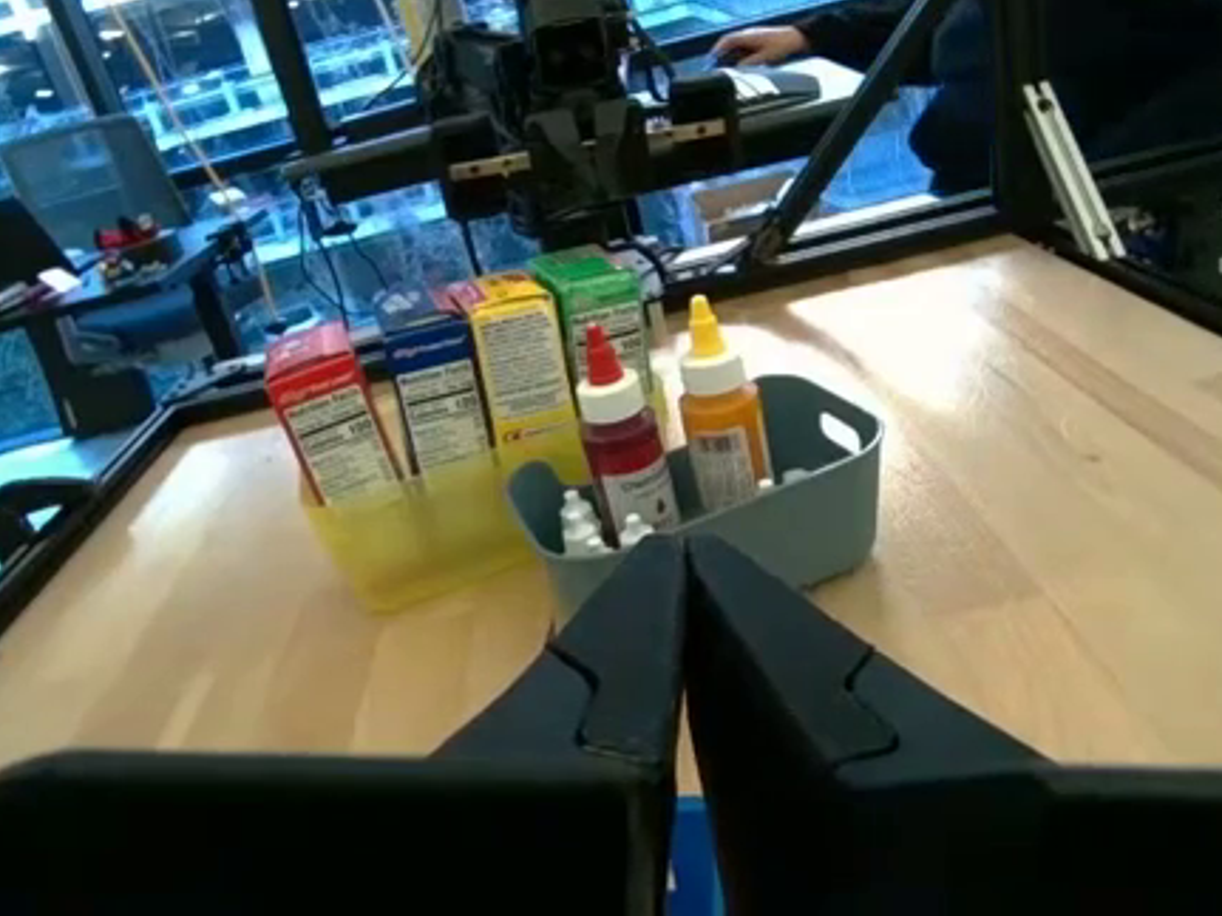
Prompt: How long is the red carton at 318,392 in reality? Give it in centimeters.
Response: Probably 8.4 cm.

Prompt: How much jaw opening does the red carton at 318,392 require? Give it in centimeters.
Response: I'd put it at 4.2 cm.

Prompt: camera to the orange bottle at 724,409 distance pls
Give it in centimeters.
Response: Its depth is about 38.9 cm.

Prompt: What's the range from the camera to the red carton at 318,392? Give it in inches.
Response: Maybe 16.7 in.

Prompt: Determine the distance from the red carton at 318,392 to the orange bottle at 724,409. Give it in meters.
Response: Around 0.185 m, point to point.

